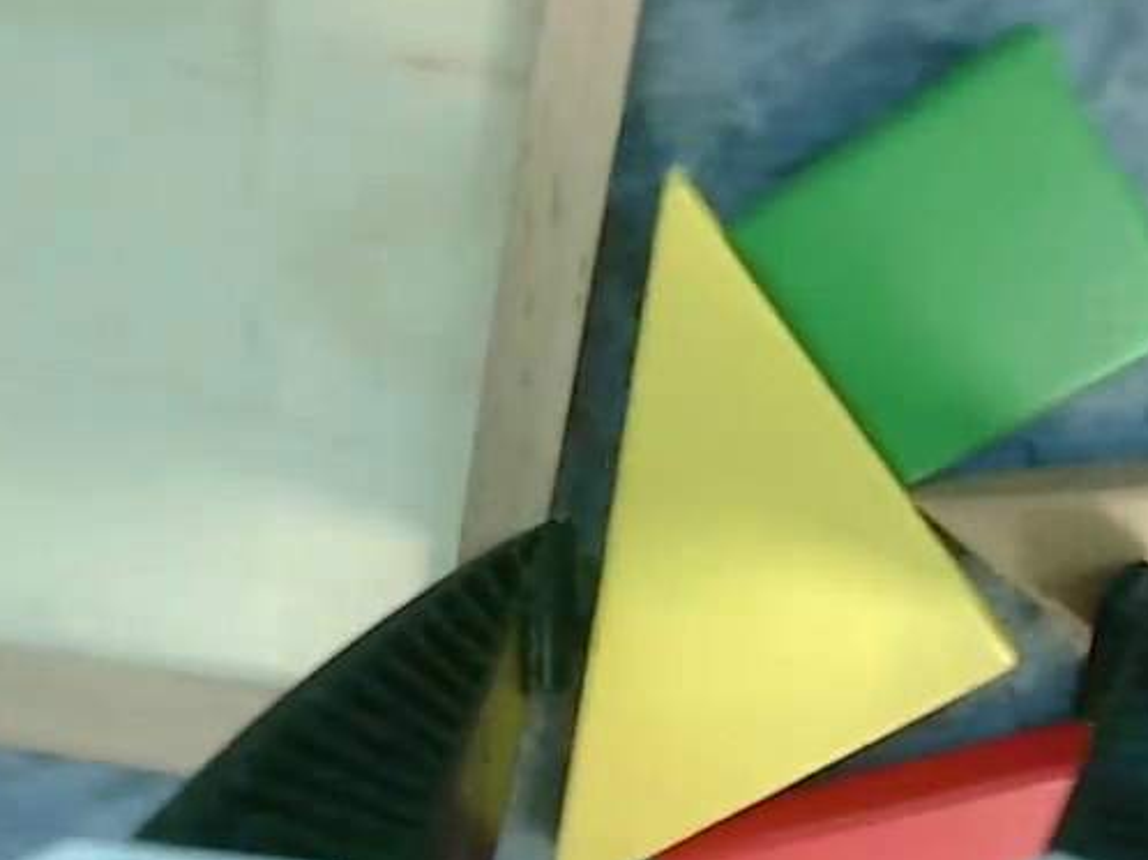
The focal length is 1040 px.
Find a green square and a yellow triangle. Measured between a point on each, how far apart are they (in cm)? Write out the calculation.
Green square: pixel (955, 254), depth ≈ 10.4 cm
Yellow triangle: pixel (759, 552), depth ≈ 11.5 cm
Difference in the image plane ≈ 3.7 cm
Depth difference = 11.5 − 10.4 = 1.1 cm
Straight-line distance = √(difference in the image plane² + depth difference²) = √(3.7² + 1.1²) = 3.9 cm
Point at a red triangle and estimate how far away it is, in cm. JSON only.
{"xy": [886, 845], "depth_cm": 12.8}
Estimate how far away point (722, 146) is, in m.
0.11
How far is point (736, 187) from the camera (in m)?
0.11
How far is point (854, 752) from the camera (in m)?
0.14
